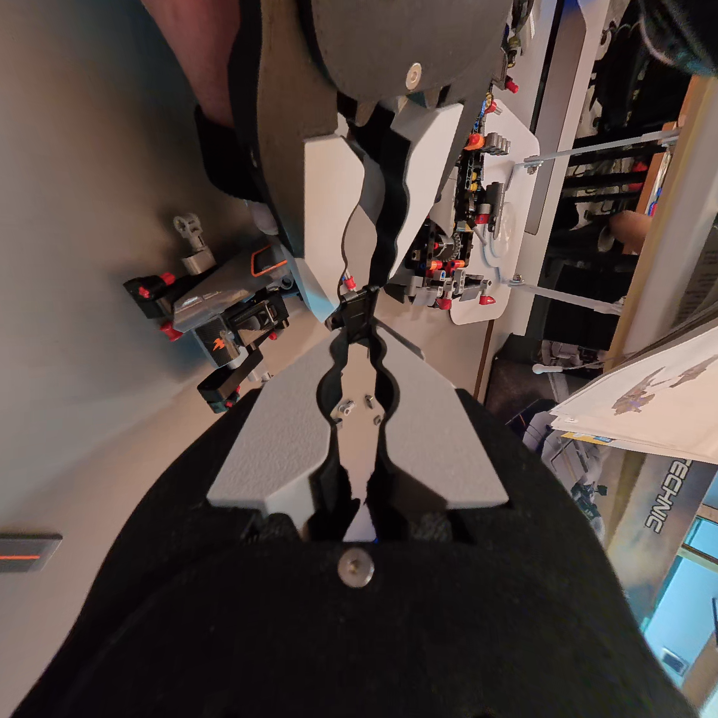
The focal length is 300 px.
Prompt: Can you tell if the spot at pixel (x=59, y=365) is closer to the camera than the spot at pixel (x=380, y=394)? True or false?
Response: False.

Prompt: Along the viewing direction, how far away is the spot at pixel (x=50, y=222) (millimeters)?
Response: Approx. 119 mm.

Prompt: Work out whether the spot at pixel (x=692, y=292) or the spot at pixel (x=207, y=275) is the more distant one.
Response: The spot at pixel (x=692, y=292).

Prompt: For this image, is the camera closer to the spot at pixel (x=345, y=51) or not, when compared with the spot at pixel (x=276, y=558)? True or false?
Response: False.

